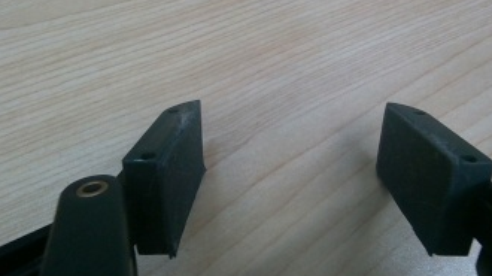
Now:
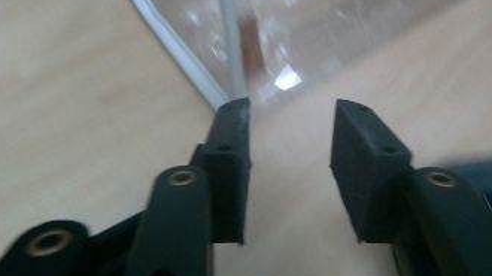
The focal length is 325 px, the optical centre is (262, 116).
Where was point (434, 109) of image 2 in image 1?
out of view
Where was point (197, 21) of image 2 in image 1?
out of view
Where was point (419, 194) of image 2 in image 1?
on the gripper
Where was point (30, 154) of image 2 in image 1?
[94, 15]
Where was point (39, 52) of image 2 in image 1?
out of view
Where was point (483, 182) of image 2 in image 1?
out of view
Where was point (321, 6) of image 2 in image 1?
out of view
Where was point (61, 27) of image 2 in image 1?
out of view
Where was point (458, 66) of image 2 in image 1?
out of view
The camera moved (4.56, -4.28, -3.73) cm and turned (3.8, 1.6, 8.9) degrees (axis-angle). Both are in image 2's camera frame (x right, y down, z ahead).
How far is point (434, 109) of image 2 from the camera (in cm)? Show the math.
In image 1: out of view, so can't triangulate
Depth by eye ≈ 17.7 cm
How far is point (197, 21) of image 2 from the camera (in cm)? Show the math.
In image 1: out of view, so can't triangulate
Depth by eye ≈ 22.1 cm
